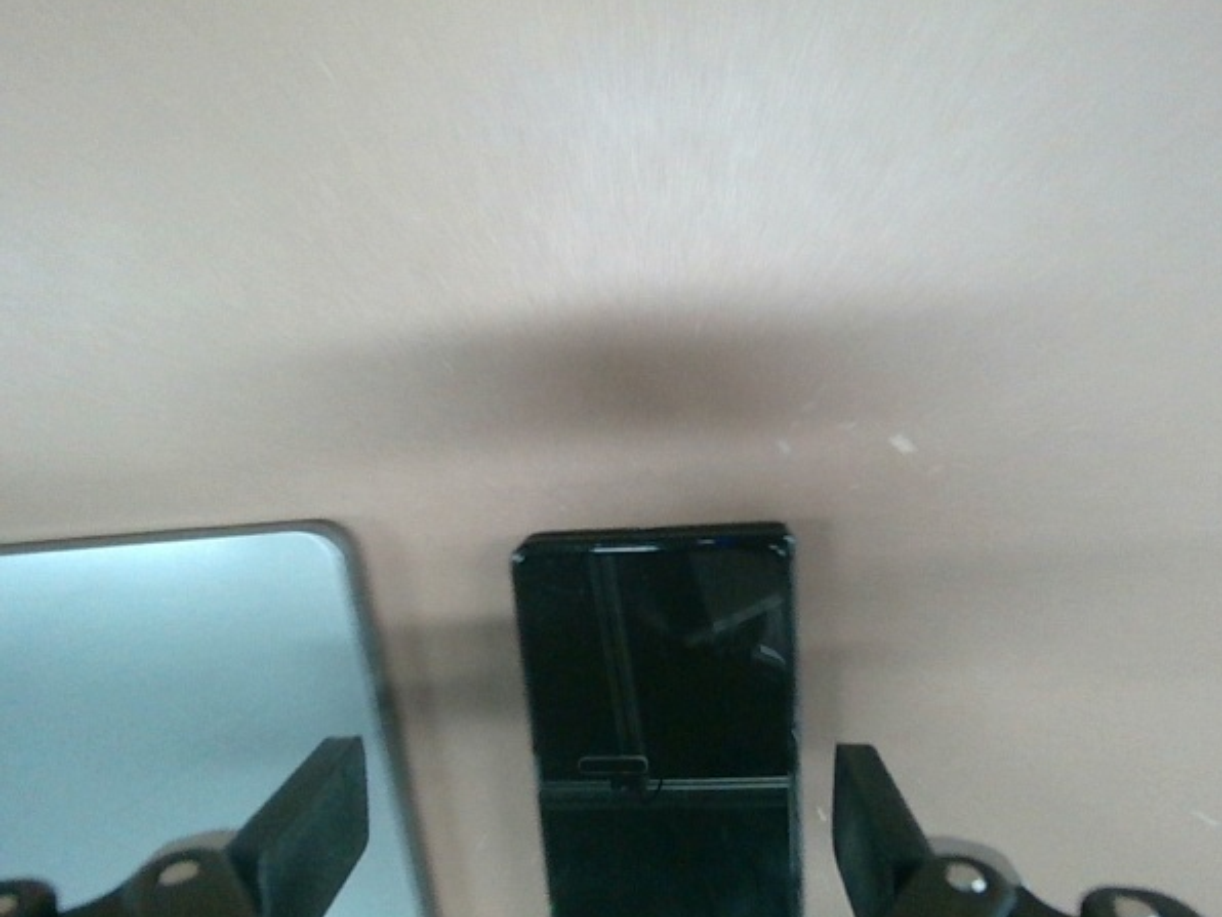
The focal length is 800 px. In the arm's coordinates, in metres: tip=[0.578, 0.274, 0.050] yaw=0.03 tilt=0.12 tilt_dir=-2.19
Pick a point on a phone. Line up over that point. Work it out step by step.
Phone: at (659, 653)
Spot straight below the gripper: (627, 679)
Error right in the picture ≈ 0.008 m
Error up in the picture ≈ 0.008 m
Picture right, in the arm's axes = (cos(yaw), sin(yaw)) = (cos(0.03), sin(0.03)) = (1.000, 0.030)
Picture up, in the arm's axes = (-sin(yaw), cos(yaw)) = (-0.030, 1.000)
Move = error right × picture right + error up × picture up = 0.008 × (1.000, 0.030) + 0.008 × (-0.030, 1.000) = (0.008, 0.008) m
New position = tip + move = (0.578, 0.274) + (0.008, 0.008) = (0.586, 0.282) m
Length of the move = √(0.008² + 0.008²) = 0.011 m
Lined up already (within 0.02 m)? 0.011 < 0.02, so yes
